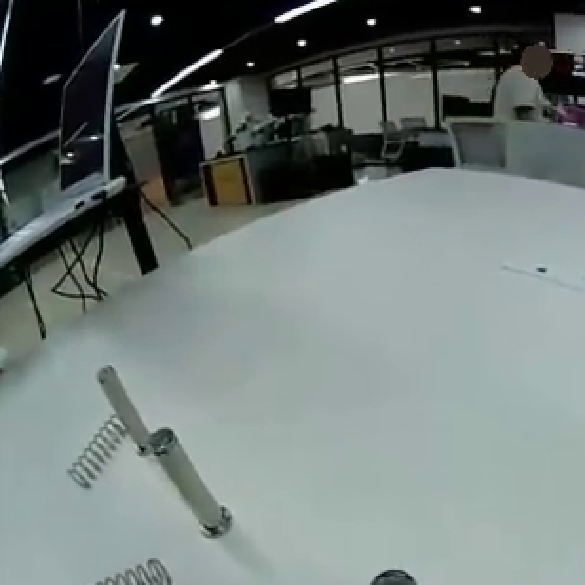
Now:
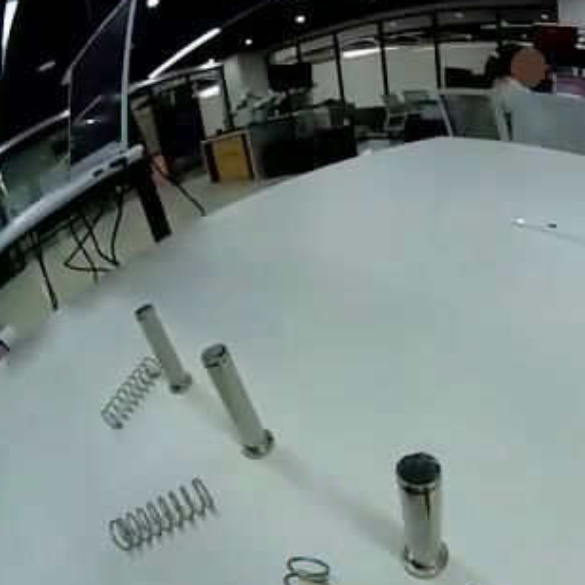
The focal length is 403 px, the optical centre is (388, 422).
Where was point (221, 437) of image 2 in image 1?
[183, 510]
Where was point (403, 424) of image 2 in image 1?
[368, 506]
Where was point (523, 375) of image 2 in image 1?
[500, 449]
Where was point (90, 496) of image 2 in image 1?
[58, 557]
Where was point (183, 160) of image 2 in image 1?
[182, 182]
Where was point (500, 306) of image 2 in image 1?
[481, 366]
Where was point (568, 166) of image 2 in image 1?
[562, 199]
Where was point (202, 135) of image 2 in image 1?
[201, 157]
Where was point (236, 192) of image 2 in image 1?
[231, 219]
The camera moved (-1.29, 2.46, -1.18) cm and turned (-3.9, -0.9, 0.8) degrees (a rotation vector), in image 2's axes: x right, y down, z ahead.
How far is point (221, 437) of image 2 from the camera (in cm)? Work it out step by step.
In image 1: (183, 510)
Lens distortion: too large to triangulate
Depth by eye ≈ 19.7 cm
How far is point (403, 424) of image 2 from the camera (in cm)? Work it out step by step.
In image 1: (368, 506)
Lens distortion: small
With the camera's turn undone = (368, 506) rotated by (3.9, 0.9, -0.8) degrees = (376, 478)
Parallax in y = 478 - 424 = 54 px
Pixels from centre = 478 - 422 = 56 px
Depth = (focal length * move down - pixels from centre * move ahead) / parallax = (403 * 2.46 - 56 * (-1.18)) / 54 = (991.38 - (-66.08)) / 54 = 1057.46 / 54 = 19.6 cm
